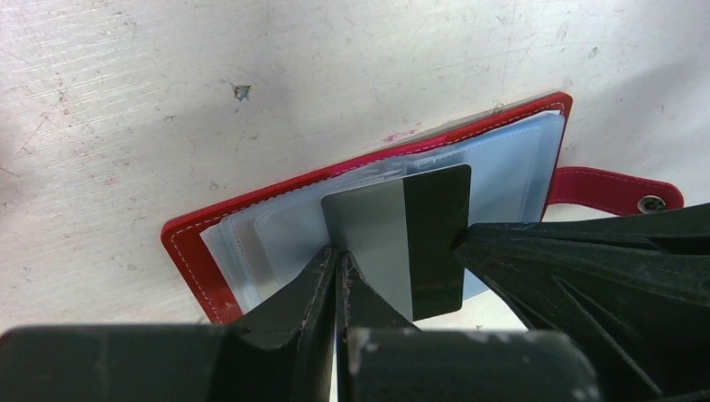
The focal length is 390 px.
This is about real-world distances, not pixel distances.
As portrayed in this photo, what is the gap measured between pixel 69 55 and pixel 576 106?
17.5cm

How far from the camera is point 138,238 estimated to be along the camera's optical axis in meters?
0.12

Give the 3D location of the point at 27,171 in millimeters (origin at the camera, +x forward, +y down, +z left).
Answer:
(98, -8, 84)

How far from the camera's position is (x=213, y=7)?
3.69 inches

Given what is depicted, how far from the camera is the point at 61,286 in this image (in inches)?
4.74

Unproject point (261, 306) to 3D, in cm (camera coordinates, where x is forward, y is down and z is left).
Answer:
(8.7, 2.4, 2.1)

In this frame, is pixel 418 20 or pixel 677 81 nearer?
pixel 418 20

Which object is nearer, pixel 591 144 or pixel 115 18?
pixel 115 18

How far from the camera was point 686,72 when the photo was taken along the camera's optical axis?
17.9 cm

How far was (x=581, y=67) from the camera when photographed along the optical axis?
0.498 feet

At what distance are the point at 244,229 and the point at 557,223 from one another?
114 millimetres

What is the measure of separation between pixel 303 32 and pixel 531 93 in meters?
0.09

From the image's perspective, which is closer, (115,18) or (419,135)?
(115,18)

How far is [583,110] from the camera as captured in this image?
0.17 metres

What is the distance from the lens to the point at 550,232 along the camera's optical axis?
14.3cm

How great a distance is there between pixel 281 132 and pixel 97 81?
0.05 m

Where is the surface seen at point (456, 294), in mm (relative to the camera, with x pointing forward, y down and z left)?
(185, 45, -48)

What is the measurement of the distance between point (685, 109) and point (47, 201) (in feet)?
0.88

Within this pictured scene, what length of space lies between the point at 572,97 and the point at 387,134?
83 mm

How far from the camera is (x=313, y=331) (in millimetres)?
71

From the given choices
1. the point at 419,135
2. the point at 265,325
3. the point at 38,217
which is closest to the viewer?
the point at 265,325

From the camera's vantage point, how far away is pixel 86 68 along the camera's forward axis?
91 millimetres

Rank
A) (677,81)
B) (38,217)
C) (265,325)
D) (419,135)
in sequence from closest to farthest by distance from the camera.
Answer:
(265,325), (38,217), (419,135), (677,81)
